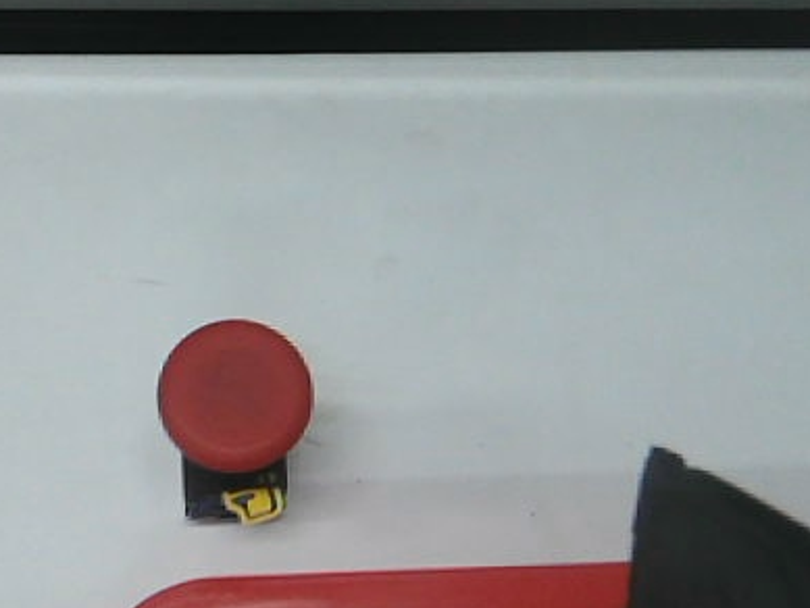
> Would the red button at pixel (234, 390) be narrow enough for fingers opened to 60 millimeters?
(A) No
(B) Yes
B
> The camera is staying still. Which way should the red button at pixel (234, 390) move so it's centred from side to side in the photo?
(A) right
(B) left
A
